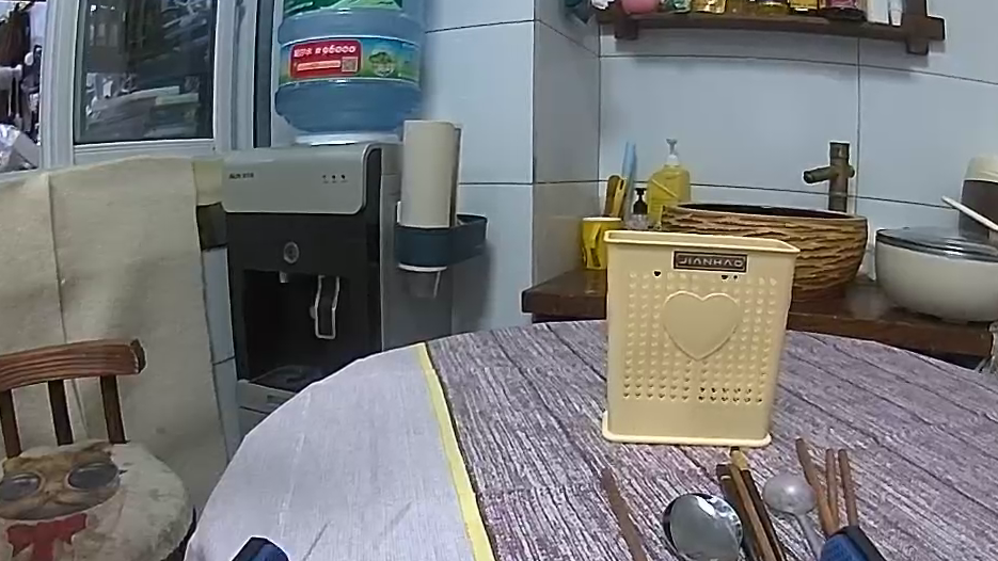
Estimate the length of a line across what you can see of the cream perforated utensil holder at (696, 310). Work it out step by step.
Physical span ≈ 13.0 cm
Edges: (608, 335), (783, 342)
Span in the image = √((783 − 608)² + (342 − 335)²) = 175 px
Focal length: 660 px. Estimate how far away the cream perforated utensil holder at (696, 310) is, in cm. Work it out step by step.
Depth = focal length × physical span ÷ span in the image = 660 × 13.0 ÷ 175 = 49.0 cm
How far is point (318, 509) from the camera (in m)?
0.38
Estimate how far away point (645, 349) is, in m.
0.47
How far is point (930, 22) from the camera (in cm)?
109.2
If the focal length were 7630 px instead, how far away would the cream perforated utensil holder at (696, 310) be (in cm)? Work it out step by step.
Depth = focal length × physical span ÷ span in the image = 7630 × 13.0 ÷ 175 = 566.8 cm
